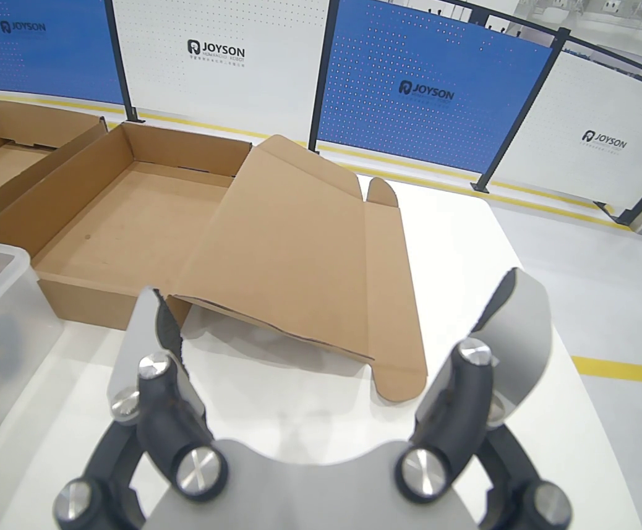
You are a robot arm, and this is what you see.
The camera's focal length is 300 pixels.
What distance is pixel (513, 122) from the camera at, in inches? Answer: Around 84.6 inches
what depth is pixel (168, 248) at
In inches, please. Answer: Around 14.7 inches
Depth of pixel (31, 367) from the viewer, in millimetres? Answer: Around 240 millimetres
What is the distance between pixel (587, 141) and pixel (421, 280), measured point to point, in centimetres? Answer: Around 271.8 centimetres
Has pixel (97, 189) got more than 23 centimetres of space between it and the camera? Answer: Yes
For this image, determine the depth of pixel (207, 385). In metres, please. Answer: Around 0.267 metres
